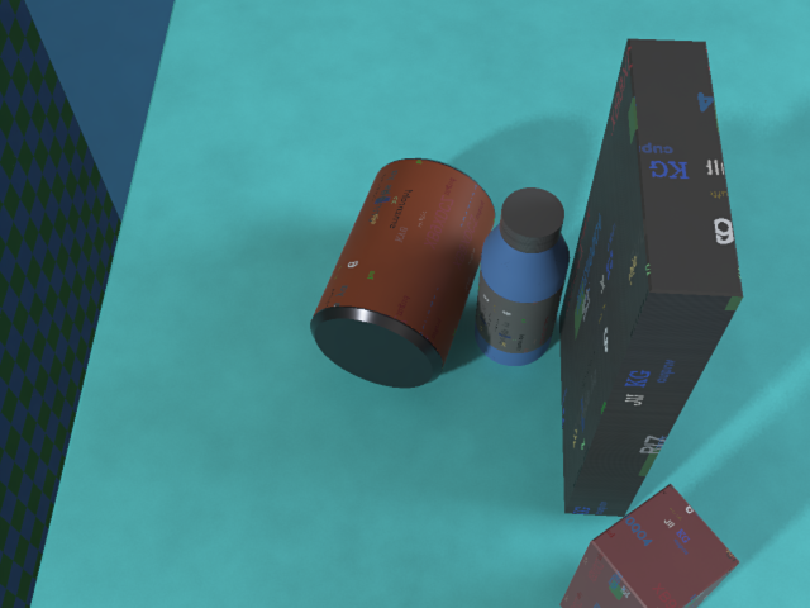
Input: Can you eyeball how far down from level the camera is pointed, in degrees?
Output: 58
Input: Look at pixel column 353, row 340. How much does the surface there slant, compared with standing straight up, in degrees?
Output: 0
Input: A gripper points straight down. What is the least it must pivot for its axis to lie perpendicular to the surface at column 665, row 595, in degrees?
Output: 0
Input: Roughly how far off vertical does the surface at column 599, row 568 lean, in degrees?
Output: 0
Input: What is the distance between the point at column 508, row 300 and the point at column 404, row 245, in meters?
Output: 0.06
